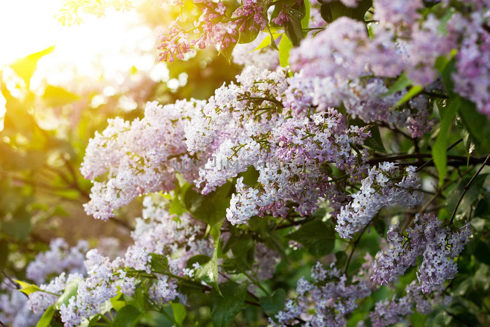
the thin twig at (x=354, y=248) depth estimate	784 mm
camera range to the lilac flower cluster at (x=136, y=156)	727 mm
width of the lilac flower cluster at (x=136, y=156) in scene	100 mm
